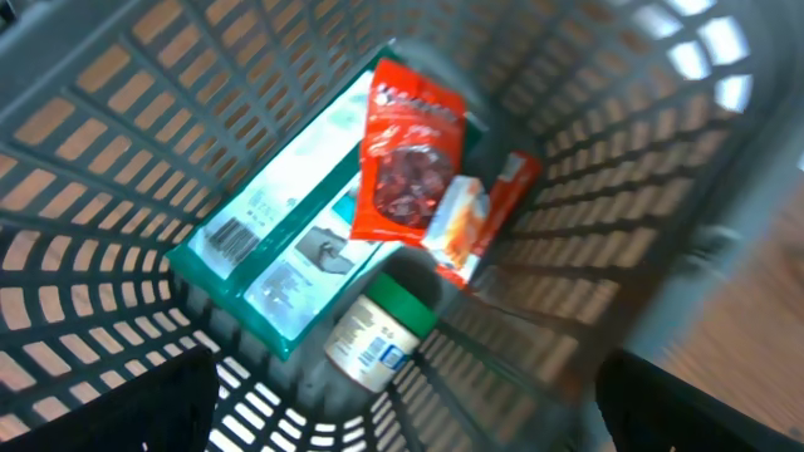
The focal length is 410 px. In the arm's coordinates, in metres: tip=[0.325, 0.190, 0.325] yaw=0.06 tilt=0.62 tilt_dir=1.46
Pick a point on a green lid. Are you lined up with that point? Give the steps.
Green lid: at (402, 305)
Where the gripper would land if it went straight down: (368, 312)
Offset right in the picture ≈ 0.028 m
Offset up in the picture ≈ 0.005 m
Picture right, in the arm's axes = (cos(yaw), sin(yaw)) = (cos(0.06), sin(0.06)) = (0.998, 0.060)
Picture up, in the arm's axes = (-sin(yaw), cos(yaw)) = (-0.060, 0.998)
Move = offset right * picture right + offset up * picture up = 0.028 * (0.998, 0.060) + 0.005 * (-0.060, 0.998) = (0.028, 0.007) m
Goal = tip + move = (0.325, 0.190) + (0.028, 0.007) = (0.353, 0.197) m
Distance to move = sqrt(0.028^2 + 0.007^2) = 0.029 m
Lined up (within 0.02 m)? 0.029 >= 0.02, so no
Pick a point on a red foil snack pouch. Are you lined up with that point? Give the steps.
Red foil snack pouch: at (405, 165)
Where the gripper would land if it went straight down: (368, 312)
Offset right in the picture ≈ 0.031 m
Offset up in the picture ≈ 0.130 m
Picture right, in the arm's axes = (cos(yaw), sin(yaw)) = (cos(0.06), sin(0.06)) = (0.998, 0.060)
Picture up, in the arm's axes = (-sin(yaw), cos(yaw)) = (-0.060, 0.998)
Move = offset right * picture right + offset up * picture up = 0.031 * (0.998, 0.060) + 0.130 * (-0.060, 0.998) = (0.023, 0.132) m
Goal = tip + move = (0.325, 0.190) + (0.023, 0.132) = (0.348, 0.322) m
Distance to move = sqrt(0.023^2 + 0.132^2) = 0.134 m
Lined up (within 0.02 m)? 0.134 >= 0.02, so no
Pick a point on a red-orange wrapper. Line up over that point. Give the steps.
Red-orange wrapper: at (514, 182)
Where the gripper would land if it went straight down: (368, 312)
Offset right in the picture ≈ 0.148 m
Offset up in the picture ≈ 0.128 m
Picture right, in the arm's axes = (cos(yaw), sin(yaw)) = (cos(0.06), sin(0.06)) = (0.998, 0.060)
Picture up, in the arm's axes = (-sin(yaw), cos(yaw)) = (-0.060, 0.998)
Move = offset right * picture right + offset up * picture up = 0.148 * (0.998, 0.060) + 0.128 * (-0.060, 0.998) = (0.140, 0.137) m
Goal = tip + move = (0.325, 0.190) + (0.140, 0.137) = (0.465, 0.327) m
Distance to move = sqrt(0.140^2 + 0.137^2) = 0.196 m
Already lined up (within 0.02 m)? 0.196 >= 0.02, so no
